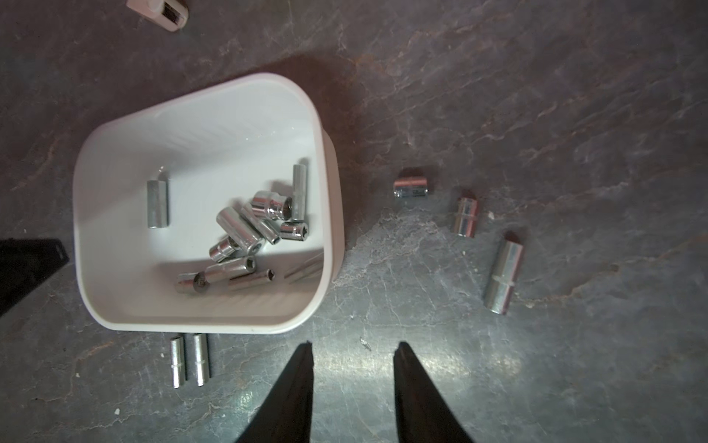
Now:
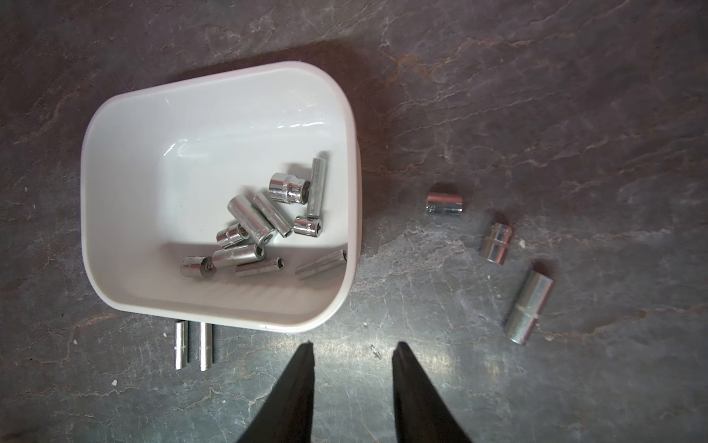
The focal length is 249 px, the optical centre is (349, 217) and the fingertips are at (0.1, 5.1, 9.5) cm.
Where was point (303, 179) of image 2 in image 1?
[285, 196]
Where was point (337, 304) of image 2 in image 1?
[319, 296]
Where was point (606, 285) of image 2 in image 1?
[576, 244]
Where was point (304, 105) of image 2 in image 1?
[277, 114]
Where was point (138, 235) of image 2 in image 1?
[132, 258]
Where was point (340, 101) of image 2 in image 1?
[306, 104]
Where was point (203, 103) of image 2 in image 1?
[181, 122]
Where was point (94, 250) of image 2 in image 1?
[90, 278]
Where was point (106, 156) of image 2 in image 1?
[97, 184]
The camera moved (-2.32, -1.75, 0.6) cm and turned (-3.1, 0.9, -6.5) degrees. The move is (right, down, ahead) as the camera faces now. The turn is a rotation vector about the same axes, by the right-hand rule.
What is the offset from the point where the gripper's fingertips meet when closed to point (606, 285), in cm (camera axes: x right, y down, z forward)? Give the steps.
Same point in image 1: (576, 244)
Lens distortion: small
With the camera's turn undone = (576, 244) rotated by (3.1, -0.9, 6.5) degrees = (564, 255)
Shift in x = 564 - 606 = -42 px
Pixels from centre = 564 - 349 = 215 px
Depth = (focal length * move right - pixels from centre * move ahead) / shift = (249 * (-2.32) - 215 * 0.6) / (-42) = (-577.68 - 129) / (-42) = -706.68 / (-42) = 16.8 cm
Right of the camera: about 17.4 cm
Down from the camera: about 4.3 cm
Offset = (right, down, depth) - fingertips = (17.4, 4.3, 16.8) - (0.1, 5.1, 9.5) = (17.3, -0.8, 7.3) cm
Is that point where the fingertips would close? no
